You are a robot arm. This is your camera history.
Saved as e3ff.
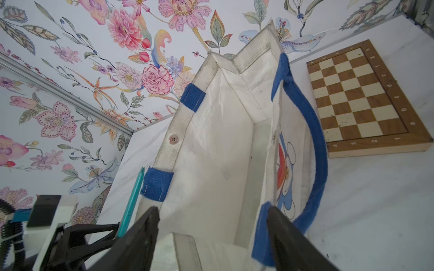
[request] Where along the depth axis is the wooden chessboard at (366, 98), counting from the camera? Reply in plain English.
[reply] The z-distance from the camera to the wooden chessboard at (366, 98) is 11.1 in.
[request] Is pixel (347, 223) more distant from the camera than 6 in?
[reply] yes
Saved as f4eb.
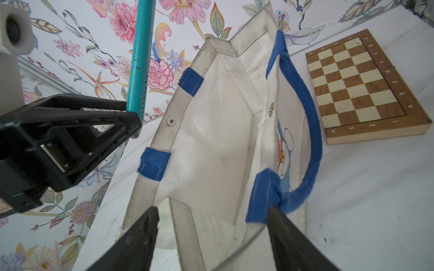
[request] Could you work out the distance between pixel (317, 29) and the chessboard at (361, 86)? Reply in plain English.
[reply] Pixel (317, 29) and the chessboard at (361, 86) sit about 10.3 in from each other.
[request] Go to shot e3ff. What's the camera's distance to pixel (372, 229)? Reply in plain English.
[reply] Pixel (372, 229) is at a depth of 8.9 in.
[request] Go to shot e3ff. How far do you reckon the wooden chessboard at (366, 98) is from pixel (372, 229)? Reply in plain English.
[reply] Measured point to point, the wooden chessboard at (366, 98) and pixel (372, 229) are 8.1 in apart.
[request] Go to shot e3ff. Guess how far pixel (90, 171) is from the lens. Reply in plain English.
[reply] From where the picture was taken, pixel (90, 171) is about 29.5 in away.
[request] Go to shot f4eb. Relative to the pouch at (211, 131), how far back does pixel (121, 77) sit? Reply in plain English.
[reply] How much farther pixel (121, 77) is than the pouch at (211, 131) from the camera: 15.4 in.
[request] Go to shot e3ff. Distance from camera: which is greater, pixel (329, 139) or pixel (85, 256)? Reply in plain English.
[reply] For pixel (329, 139) versus pixel (85, 256), the deeper object is pixel (329, 139).
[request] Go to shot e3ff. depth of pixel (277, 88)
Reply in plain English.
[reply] In camera coordinates, pixel (277, 88) has a depth of 6.6 in.
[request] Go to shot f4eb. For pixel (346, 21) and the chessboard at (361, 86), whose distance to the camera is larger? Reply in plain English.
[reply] From the camera's viewpoint, the farther of pixel (346, 21) and the chessboard at (361, 86) is pixel (346, 21).
